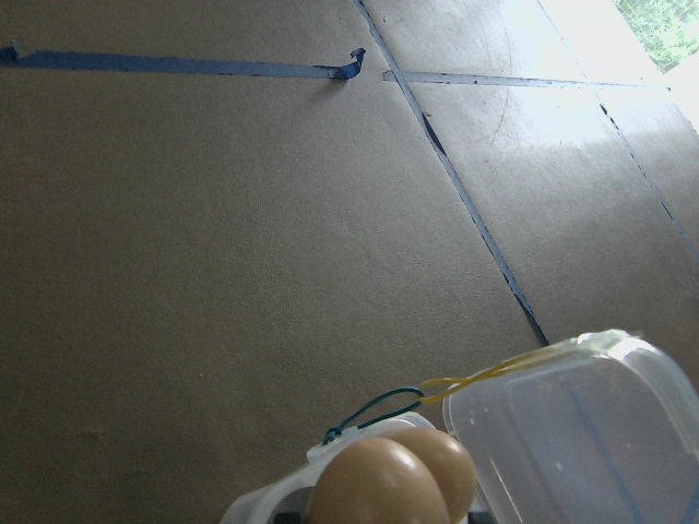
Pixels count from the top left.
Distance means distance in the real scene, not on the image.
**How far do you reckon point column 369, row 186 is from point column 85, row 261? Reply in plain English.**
Best guess: 177 millimetres.

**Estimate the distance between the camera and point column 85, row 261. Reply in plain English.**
About 203 millimetres.

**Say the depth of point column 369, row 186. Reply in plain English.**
Point column 369, row 186 sits about 325 millimetres away.

